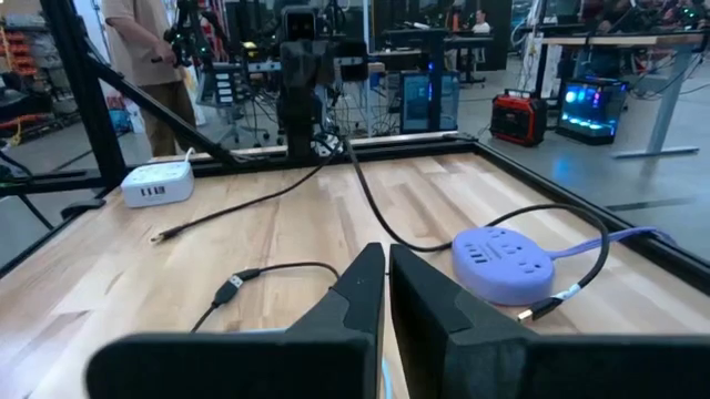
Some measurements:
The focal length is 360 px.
I need the actual distance from the surface at 682,196 to the surface at 494,54, not the on-screen one.
[a] 3.0 m
[b] 4.5 m
a
the surface at 540,122 further from lens than the surface at 671,218
[a] No
[b] Yes
b
From where the camera is, is the surface at 658,64 the more distant one compared to the surface at 682,196?
[a] Yes
[b] No
a
Where along the depth axis is the surface at 494,54, counting from the camera?
[a] 2.1 m
[b] 1.0 m
[c] 4.6 m
[d] 0.5 m
c
i need the depth for the surface at 273,163
[a] 0.5 m
[b] 0.2 m
[c] 0.7 m
[d] 0.3 m
c
What's the distance from my viewpoint to the surface at 657,190?
[a] 3.7 m
[b] 2.3 m
b
